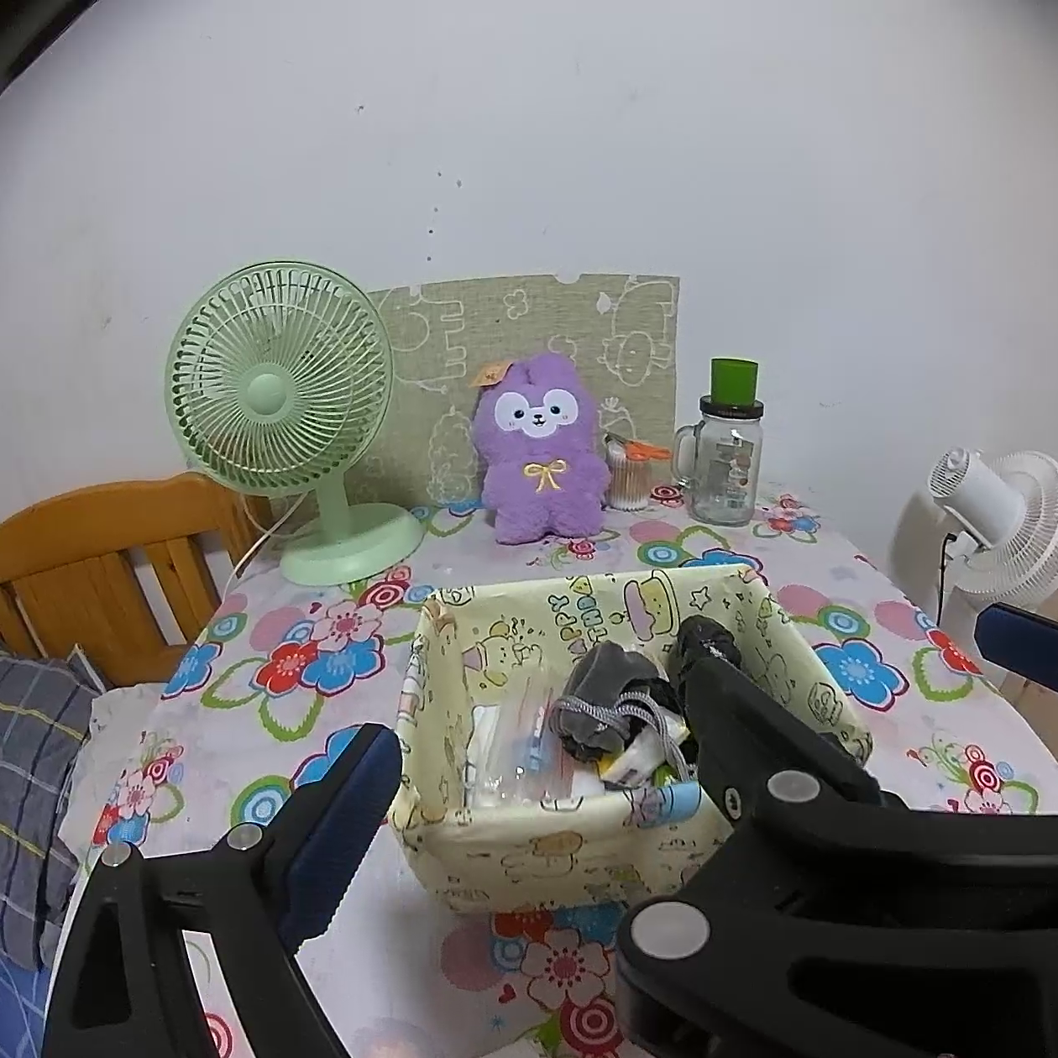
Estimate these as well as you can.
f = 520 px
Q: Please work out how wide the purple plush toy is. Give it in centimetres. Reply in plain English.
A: Looks like 12.3 centimeters.
